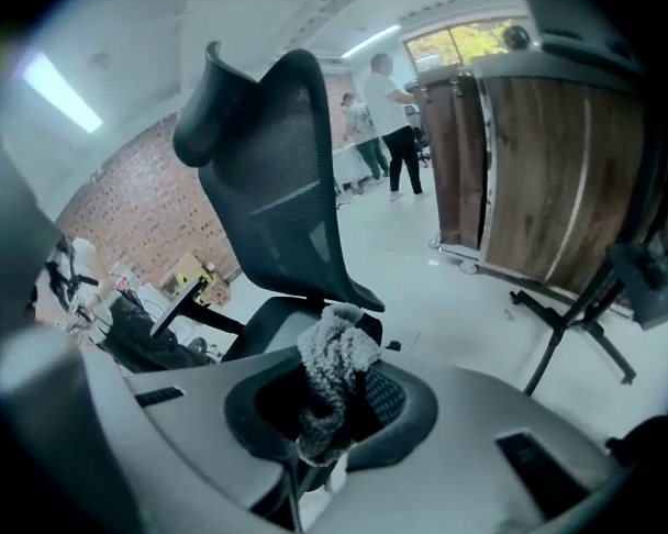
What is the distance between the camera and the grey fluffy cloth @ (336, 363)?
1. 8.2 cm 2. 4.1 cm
1.

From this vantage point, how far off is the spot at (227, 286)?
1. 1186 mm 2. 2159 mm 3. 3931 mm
2.

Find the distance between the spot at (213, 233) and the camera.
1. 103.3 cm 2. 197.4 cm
2.

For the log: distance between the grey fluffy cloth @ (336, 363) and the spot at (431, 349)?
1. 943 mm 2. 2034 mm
1.

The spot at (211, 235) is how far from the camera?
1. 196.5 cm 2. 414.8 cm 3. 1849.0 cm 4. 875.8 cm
1.

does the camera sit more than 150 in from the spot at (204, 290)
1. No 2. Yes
1.

